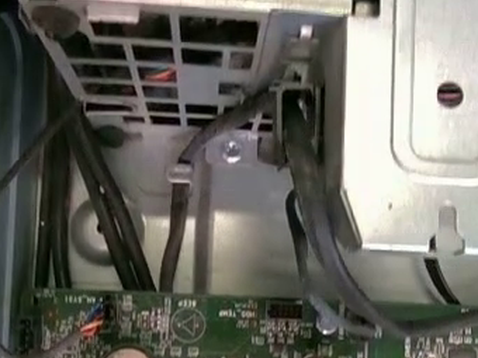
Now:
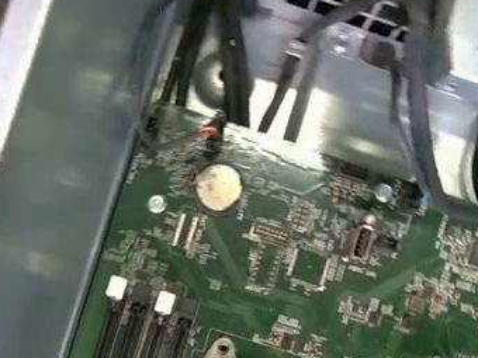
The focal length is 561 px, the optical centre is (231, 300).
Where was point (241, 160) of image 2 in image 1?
[146, 335]
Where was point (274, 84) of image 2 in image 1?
[167, 218]
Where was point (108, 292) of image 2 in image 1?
out of view
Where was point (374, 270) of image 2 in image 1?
out of view
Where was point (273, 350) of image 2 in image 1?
out of view
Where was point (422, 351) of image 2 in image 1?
out of view
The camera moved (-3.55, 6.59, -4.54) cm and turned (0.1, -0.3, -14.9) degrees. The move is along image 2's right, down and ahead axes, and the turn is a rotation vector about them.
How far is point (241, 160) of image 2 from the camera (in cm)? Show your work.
Match in image 1: (146, 335)
Lens distortion: small
Corrected for the turn = (146, 335) rotated by (-0.1, 0.3, 14.9) degrees = (143, 313)
Disparity in y = 313 - 160 = 153 px
Pixels from centre = 313 - 300 = 13 px
Depth = (focal length * move down - pixels from centre * move ahead) / disparity = (561 * 6.59 - 13 * (-4.54)) / 153 = (3696.99 - (-59.02)) / 153 = 3756.01 / 153 = 24.5 cm
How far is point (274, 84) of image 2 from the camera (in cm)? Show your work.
Match in image 1: (167, 218)
Lens distortion: small
Corrected for the turn = (167, 218) rotated by (-0.1, 0.3, 14.9) degrees = (193, 206)
Disparity in y = 206 - 84 = 122 px
Pixels from centre = 206 - 300 = -94 px
Depth = (focal length * move down - pixels from centre * move ahead) / disparity = (561 * 6.59 - (-94) * (-4.54)) / 122 = (3696.99 - 426.76) / 122 = 3270.23 / 122 = 26.8 cm
